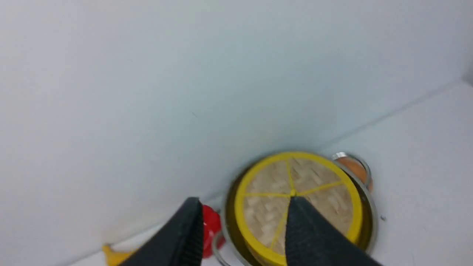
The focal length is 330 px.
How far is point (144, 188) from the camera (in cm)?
58.6
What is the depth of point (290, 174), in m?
0.64
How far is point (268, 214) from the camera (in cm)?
58.2
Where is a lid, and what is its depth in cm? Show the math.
Position in the image: (293, 174)
Opposite edges: (237, 223), (354, 185)
Apparent size = √((354 − 237)² + (223 − 185)²) = 123 px
Actual size ≈ 22.5 cm
Distance = focal length × actual size / apparent size = 330 × 22.5 / 123 = 60.4 cm
